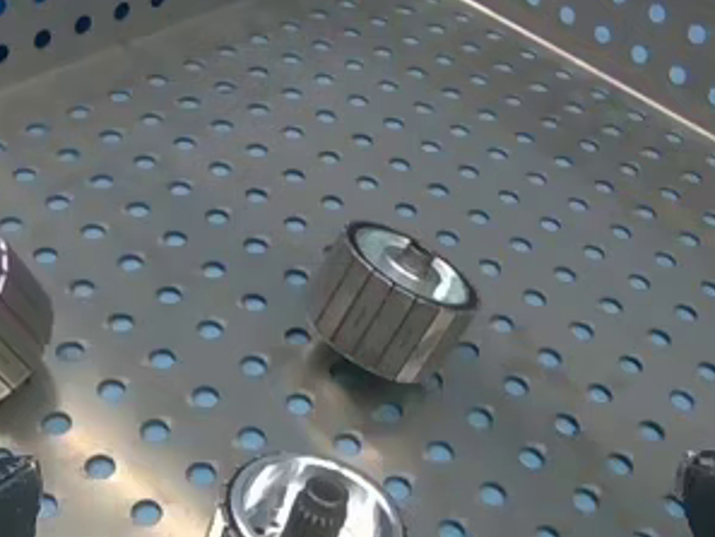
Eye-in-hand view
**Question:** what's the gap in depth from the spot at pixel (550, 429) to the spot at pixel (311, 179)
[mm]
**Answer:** 55 mm

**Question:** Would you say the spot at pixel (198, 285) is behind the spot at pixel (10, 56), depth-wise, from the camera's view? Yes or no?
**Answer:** no

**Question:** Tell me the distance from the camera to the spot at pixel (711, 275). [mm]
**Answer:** 302 mm

